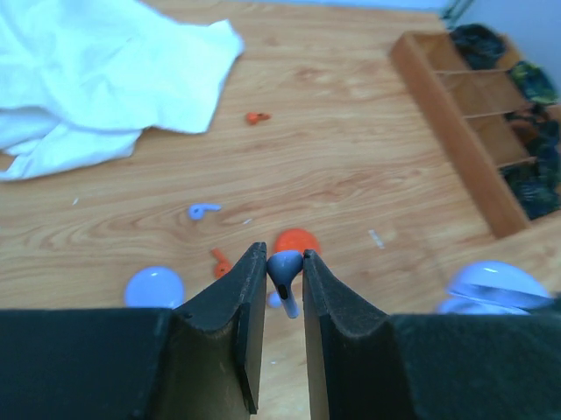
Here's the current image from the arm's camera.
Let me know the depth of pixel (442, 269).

420 millimeters

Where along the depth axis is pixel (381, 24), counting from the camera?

612 millimeters

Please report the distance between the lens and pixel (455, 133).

493 millimeters

